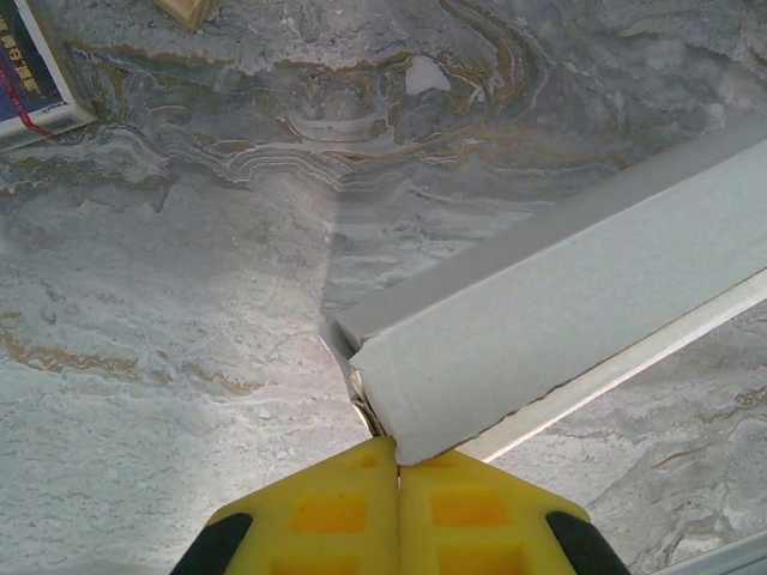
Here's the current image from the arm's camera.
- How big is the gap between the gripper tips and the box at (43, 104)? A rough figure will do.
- 0.18m.
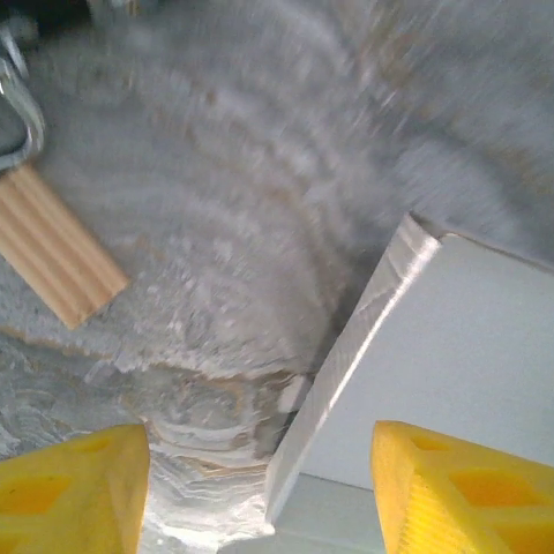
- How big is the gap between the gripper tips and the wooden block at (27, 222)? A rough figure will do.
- 0.13m.
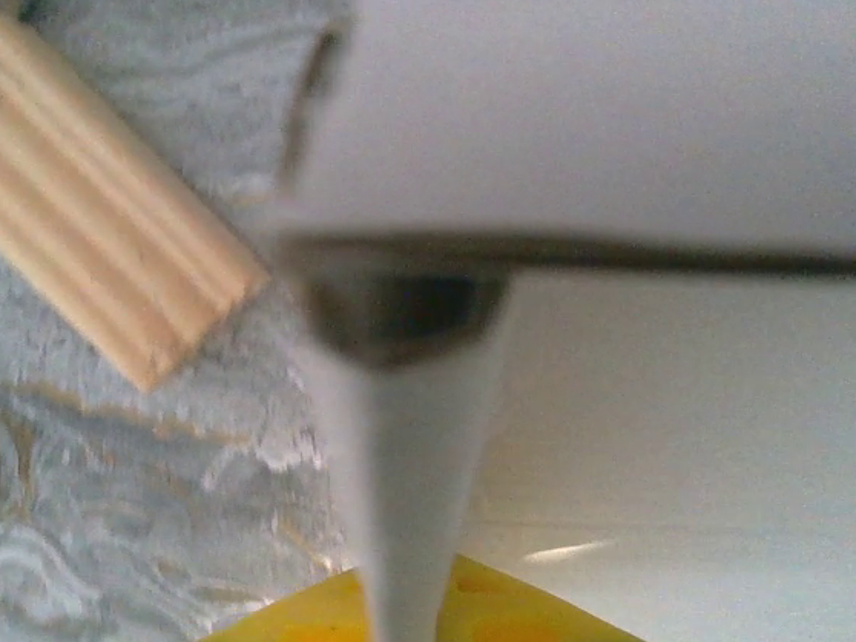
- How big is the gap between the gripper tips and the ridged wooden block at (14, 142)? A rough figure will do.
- 0.10m.
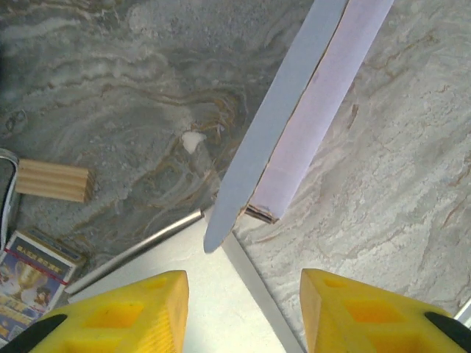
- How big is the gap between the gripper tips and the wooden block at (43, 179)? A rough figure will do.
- 0.23m.
